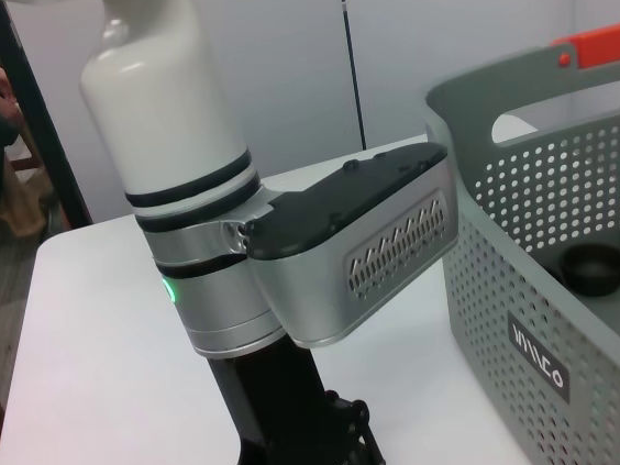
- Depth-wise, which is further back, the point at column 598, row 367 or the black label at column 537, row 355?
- Farther: the black label at column 537, row 355
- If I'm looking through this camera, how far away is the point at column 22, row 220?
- Depth: 228.0 cm.
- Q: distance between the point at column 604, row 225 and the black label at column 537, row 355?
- It comes to 23.4 cm.
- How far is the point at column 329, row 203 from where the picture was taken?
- Roughly 27.8 cm from the viewpoint.
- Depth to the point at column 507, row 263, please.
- Its depth is about 34.2 cm.
